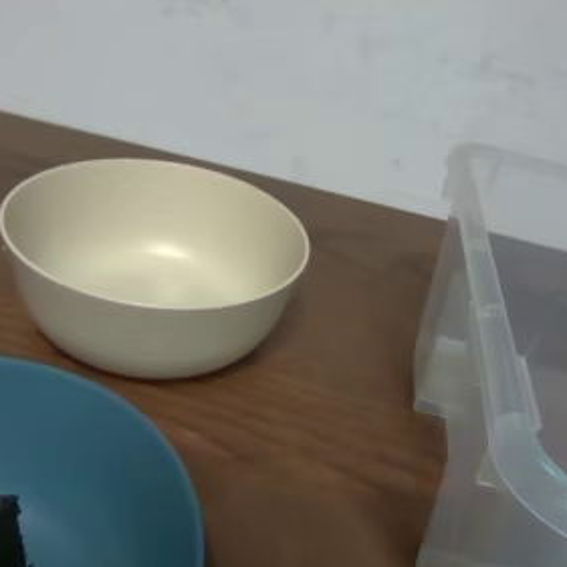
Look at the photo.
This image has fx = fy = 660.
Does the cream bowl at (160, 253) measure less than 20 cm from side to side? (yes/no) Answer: yes
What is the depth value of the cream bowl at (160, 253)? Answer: Somewhere near 0.439 m.
